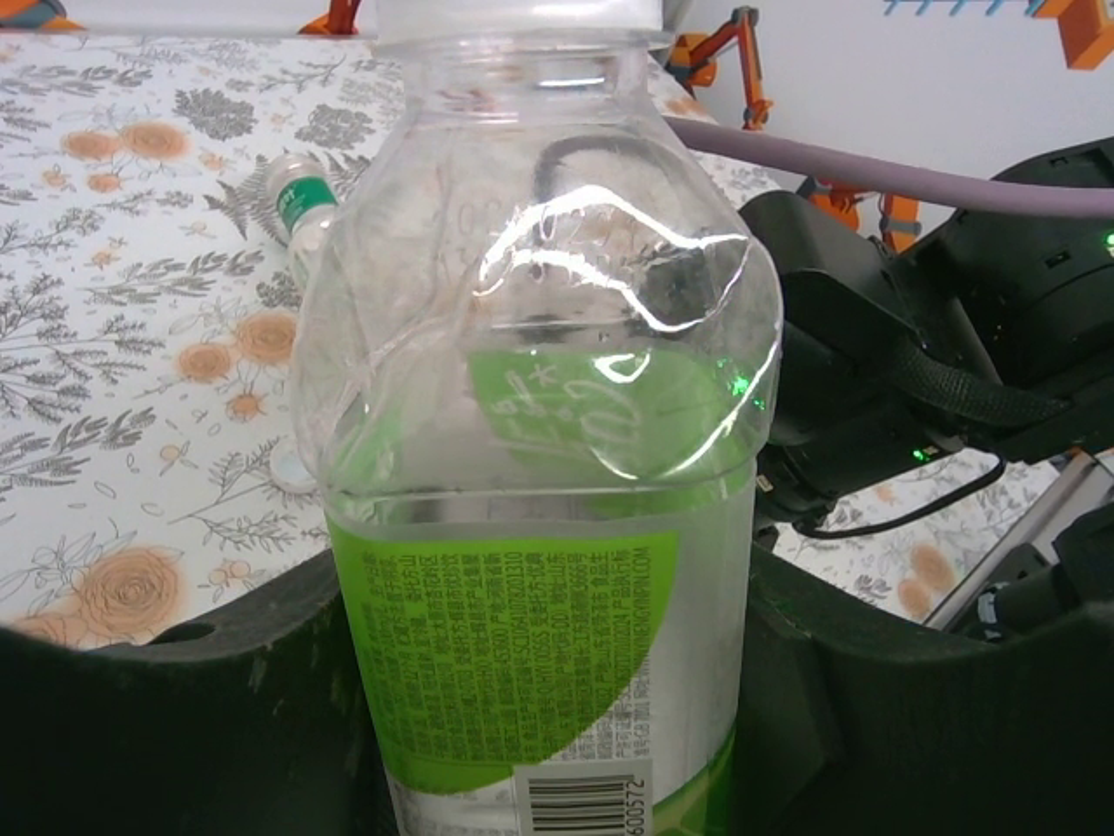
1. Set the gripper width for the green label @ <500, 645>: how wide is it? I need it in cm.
3.3 cm.
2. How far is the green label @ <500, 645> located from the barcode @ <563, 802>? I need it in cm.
2.3 cm.
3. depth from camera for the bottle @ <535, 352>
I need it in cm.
7.0 cm.
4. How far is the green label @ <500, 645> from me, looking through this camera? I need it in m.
0.075 m.
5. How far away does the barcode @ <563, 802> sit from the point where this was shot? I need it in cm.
8.1 cm.
